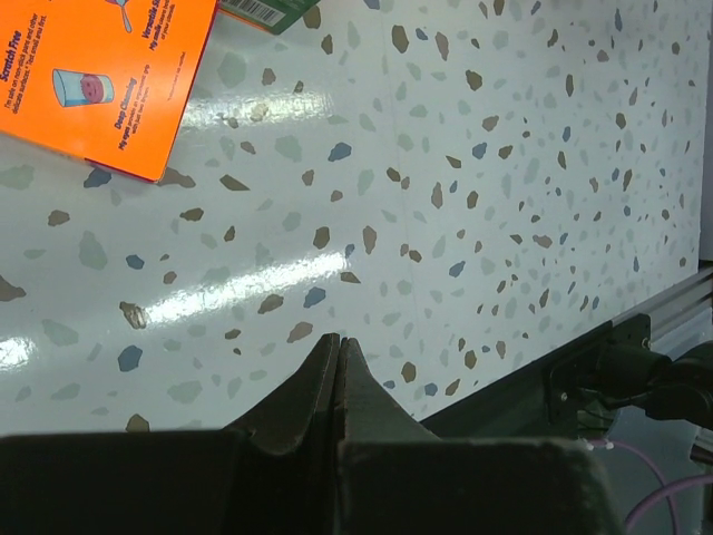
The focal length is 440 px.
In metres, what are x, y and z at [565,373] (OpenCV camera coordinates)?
(0.217, 0.110, 0.464)

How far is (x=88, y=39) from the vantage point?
0.610ft

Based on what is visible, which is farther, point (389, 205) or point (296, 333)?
point (389, 205)

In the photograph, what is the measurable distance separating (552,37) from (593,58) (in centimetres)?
6.7

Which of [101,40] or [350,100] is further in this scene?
[350,100]

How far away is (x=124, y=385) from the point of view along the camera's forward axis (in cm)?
25.2

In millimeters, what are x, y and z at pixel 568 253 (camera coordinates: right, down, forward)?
(216, -18, 455)

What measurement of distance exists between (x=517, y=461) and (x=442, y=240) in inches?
13.28

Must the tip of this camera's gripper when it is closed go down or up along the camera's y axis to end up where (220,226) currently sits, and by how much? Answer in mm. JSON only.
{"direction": "up", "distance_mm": 52}

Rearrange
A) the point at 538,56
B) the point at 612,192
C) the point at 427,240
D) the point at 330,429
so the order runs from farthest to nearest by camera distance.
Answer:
the point at 612,192 → the point at 538,56 → the point at 427,240 → the point at 330,429

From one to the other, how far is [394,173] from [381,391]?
25.4 cm

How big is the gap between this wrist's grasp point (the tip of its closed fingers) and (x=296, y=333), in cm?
16.3

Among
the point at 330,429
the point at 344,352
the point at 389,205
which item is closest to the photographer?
the point at 330,429

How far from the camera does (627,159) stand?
19.27 inches

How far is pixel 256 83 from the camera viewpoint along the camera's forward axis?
26.6 centimetres

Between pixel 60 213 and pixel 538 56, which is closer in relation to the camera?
pixel 60 213

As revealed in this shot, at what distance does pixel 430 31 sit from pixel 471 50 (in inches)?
1.71

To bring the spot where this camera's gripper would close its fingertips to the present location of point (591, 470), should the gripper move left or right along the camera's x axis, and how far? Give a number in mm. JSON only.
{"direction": "right", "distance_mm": 25}

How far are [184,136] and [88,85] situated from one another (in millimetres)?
63

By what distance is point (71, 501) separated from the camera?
0.099ft

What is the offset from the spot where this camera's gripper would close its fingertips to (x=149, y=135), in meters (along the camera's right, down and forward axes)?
(-0.093, -0.088, 0.055)

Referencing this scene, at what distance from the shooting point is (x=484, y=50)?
35.6cm

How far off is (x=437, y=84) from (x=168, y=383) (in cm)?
28.7

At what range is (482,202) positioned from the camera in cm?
38.0

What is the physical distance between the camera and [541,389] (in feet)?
1.511

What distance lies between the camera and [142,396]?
25.8cm

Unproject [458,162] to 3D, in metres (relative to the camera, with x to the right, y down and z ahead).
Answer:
(0.078, -0.090, 0.359)
